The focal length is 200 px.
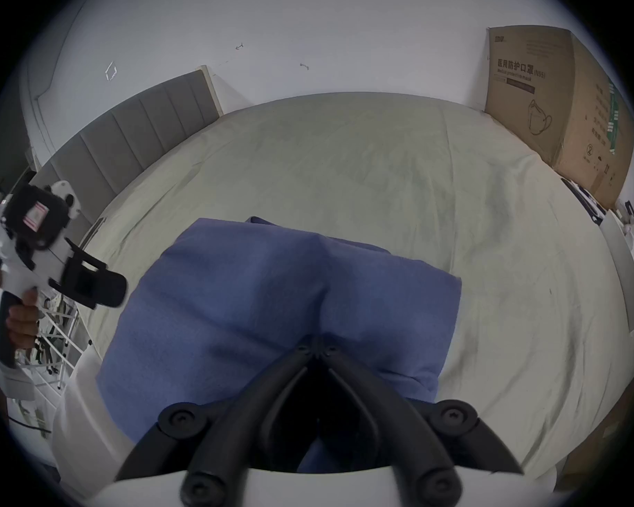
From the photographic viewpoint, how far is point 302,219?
19.6cm

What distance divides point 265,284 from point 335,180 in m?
0.169

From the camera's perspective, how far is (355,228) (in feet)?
0.583

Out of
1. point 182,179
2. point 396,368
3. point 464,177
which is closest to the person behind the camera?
point 396,368

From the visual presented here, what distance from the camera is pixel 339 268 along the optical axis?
11.5 centimetres

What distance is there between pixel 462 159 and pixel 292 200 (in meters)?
0.281

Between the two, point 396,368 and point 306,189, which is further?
point 306,189

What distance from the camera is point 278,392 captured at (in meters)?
0.058

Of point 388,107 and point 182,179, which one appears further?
point 388,107

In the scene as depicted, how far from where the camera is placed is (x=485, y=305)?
0.113 m

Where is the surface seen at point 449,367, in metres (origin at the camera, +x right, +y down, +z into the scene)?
(0.086, 0.074, 0.096)

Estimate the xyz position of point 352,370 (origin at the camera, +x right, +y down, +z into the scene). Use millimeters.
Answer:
(14, 46, 69)

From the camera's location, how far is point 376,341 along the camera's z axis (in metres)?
0.093

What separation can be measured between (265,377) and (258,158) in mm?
340

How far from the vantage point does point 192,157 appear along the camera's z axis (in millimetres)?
430

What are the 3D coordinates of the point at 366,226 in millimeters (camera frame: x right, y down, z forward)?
(45, -25, 178)

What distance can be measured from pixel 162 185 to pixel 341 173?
1.385 ft

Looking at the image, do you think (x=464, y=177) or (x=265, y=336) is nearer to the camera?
(x=265, y=336)

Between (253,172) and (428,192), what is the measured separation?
248mm

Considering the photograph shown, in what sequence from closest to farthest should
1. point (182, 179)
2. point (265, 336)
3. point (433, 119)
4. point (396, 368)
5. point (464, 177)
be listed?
point (396, 368) < point (265, 336) < point (464, 177) < point (182, 179) < point (433, 119)

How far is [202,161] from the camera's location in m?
0.379

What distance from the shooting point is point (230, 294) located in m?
0.110

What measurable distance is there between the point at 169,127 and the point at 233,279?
1.047 metres
